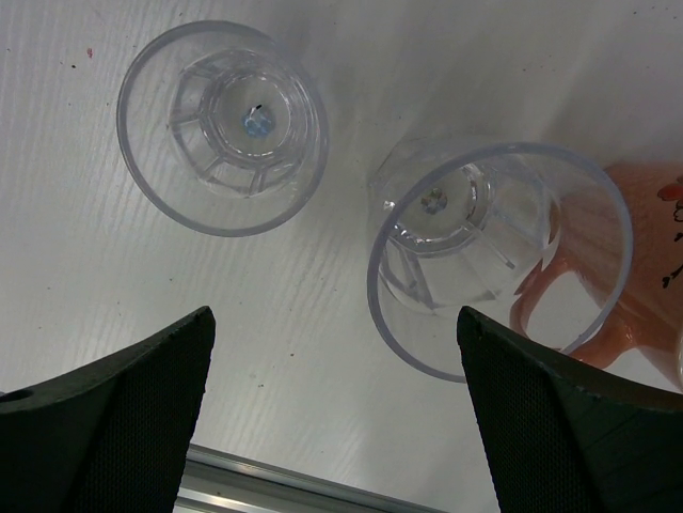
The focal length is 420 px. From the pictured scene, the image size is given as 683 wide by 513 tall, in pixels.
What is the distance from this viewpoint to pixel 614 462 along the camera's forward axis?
6.4cm

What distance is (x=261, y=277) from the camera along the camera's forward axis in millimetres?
223

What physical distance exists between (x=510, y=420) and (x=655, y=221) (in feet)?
0.31

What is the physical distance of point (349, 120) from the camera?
7.57 inches

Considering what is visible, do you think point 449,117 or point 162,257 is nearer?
point 449,117

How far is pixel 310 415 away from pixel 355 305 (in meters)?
0.09

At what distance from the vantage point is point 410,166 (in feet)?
0.66

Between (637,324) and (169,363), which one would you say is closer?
(169,363)

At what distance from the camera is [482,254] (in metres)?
0.22

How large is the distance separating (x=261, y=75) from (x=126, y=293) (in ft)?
0.44

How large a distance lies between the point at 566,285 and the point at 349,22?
17.9 centimetres

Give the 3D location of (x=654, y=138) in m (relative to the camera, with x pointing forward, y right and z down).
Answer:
(0.202, 0.154, -0.058)

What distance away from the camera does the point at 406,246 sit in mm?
219

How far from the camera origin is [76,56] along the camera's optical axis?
176 mm

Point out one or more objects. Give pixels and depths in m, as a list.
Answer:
- salmon-pink handled mug [630, 278]: 0.146 m

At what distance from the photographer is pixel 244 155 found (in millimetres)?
196

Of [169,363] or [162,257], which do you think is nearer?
[169,363]

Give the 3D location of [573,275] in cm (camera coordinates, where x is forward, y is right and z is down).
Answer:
(23.1, 13.0, 1.0)
